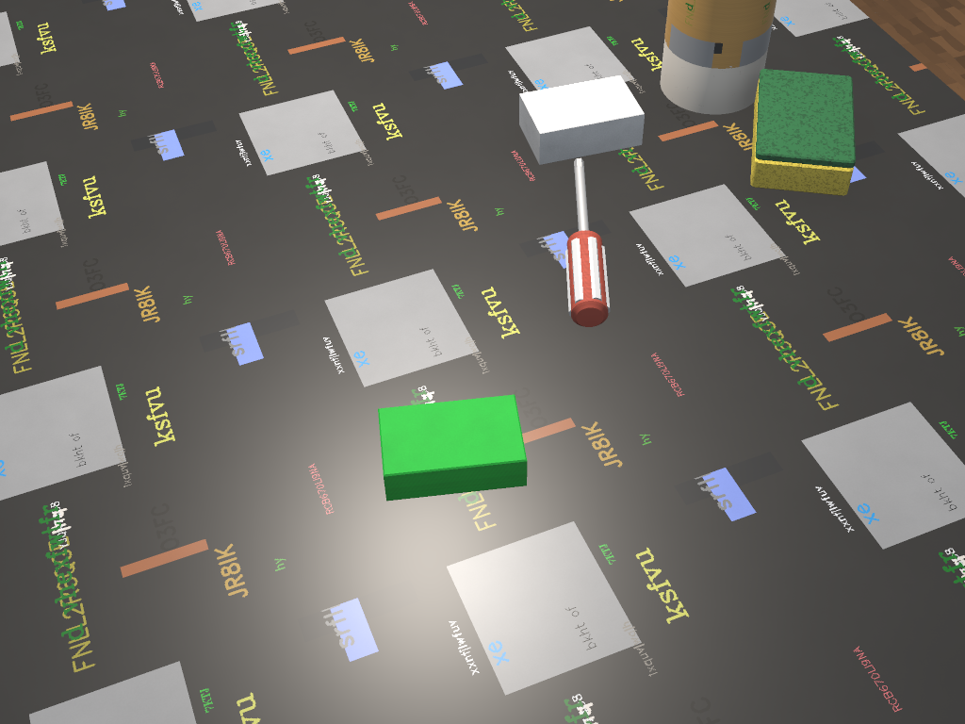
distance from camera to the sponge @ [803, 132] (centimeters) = 84.5
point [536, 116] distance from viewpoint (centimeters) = 86.7
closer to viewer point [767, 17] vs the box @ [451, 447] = box @ [451, 447]
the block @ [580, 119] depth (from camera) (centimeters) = 86.4
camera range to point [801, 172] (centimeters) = 83.5
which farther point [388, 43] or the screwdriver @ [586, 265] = point [388, 43]
